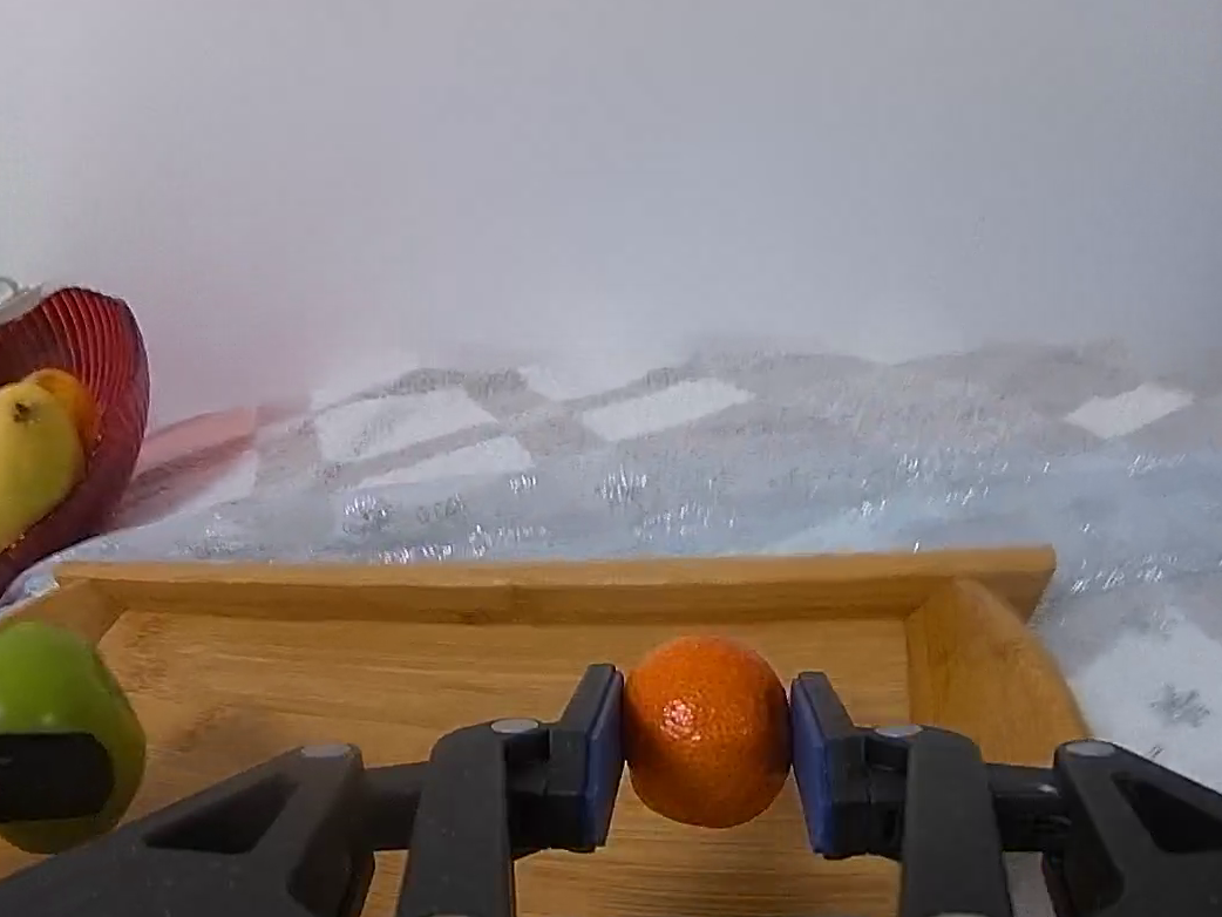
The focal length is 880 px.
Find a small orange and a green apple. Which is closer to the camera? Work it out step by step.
Small orange: pixel (708, 715), depth ~ 12.6 cm
Green apple: pixel (25, 679), depth ~ 15.0 cm
Depths: 12.6 < 15.0
Answer: small orange
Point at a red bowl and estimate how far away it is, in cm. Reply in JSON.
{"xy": [76, 330], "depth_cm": 43.2}
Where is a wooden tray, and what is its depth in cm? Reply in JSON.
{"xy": [239, 663], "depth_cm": 25.8}
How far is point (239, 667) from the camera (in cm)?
25.6
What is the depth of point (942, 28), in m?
0.423
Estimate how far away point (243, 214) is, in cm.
52.2
